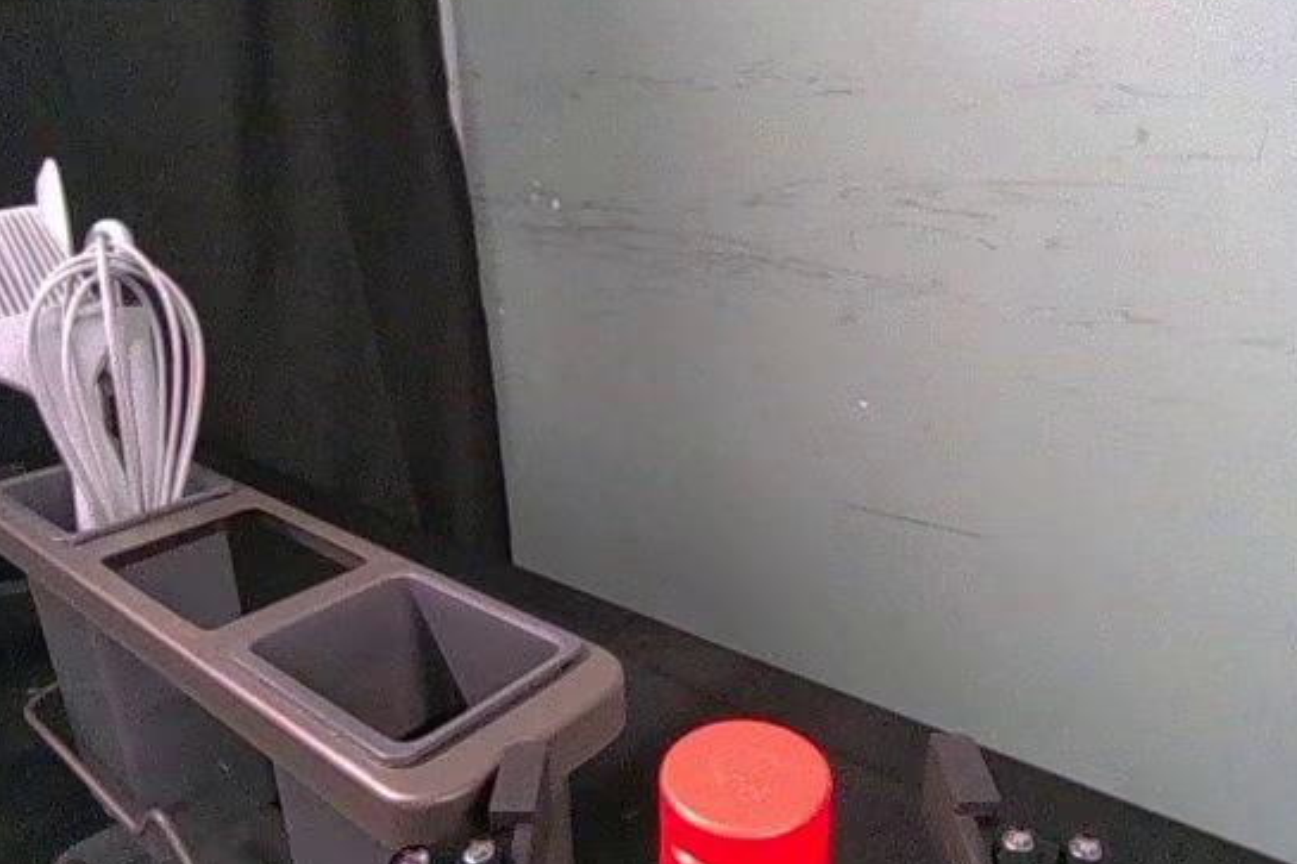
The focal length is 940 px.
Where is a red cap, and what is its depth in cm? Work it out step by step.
Position in the image: (748, 789)
Endpoints: (660, 833), (829, 833)
Size in the image = 829 - 660 = 169 px
Physical size: about 2.7 cm
Distance from the camera = focal length * physical size / size in the image = 940 * 2.7 / 169 = 15.0 cm
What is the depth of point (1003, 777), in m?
0.400
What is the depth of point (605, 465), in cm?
94.7
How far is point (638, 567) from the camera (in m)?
0.959
